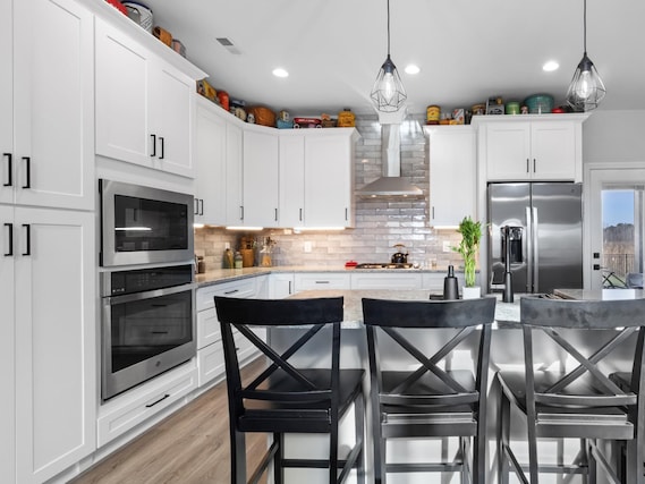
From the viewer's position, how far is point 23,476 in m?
1.86

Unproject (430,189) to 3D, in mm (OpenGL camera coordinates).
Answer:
(1212, 587, -4973)

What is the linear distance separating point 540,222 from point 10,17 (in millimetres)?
4308

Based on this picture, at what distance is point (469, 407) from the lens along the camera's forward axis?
150cm

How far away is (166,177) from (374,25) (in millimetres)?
1823

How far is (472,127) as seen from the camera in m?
4.81

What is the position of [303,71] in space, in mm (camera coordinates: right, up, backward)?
(-178, 1566, -4075)

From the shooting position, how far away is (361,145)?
536cm

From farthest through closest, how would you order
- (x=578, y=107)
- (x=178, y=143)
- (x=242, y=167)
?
(x=242, y=167), (x=178, y=143), (x=578, y=107)

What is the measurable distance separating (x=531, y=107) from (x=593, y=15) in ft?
5.40

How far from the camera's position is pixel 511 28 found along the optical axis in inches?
127

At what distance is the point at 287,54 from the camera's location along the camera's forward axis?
3.70m

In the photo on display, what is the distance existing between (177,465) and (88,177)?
1577 mm

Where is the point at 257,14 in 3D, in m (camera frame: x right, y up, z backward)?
(-0.44, 1.57, -3.05)

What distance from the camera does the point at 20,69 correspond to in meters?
1.88

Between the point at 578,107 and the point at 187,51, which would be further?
the point at 187,51

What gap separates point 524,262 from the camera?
14.2 feet

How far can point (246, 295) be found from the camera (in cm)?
424

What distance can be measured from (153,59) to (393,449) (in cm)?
261

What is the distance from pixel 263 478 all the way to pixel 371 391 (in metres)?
1.12

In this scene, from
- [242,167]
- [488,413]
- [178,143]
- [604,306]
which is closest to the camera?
[604,306]

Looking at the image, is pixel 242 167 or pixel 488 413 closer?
pixel 488 413

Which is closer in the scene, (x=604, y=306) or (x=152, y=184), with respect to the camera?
(x=604, y=306)
